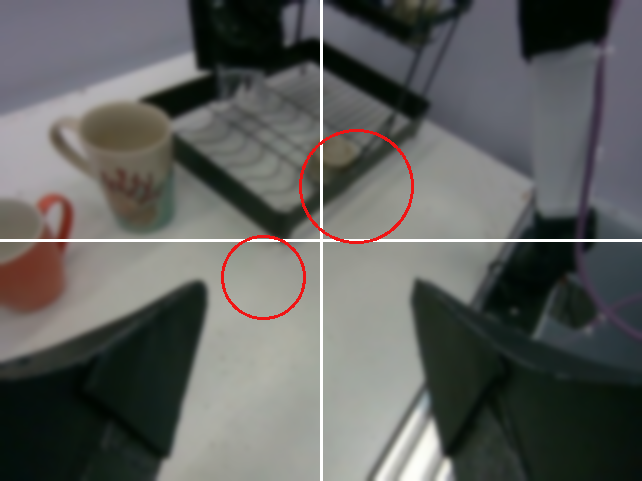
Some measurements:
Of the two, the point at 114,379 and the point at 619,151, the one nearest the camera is the point at 114,379.
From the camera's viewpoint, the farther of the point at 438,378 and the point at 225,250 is the point at 225,250.
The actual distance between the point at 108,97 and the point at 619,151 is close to 871 millimetres.
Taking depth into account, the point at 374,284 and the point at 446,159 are 330 millimetres apart.
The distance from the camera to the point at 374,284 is 514 millimetres.
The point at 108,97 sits 644 millimetres from the camera.
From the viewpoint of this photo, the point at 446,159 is 718 millimetres away.
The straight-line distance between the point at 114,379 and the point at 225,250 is 430 millimetres.
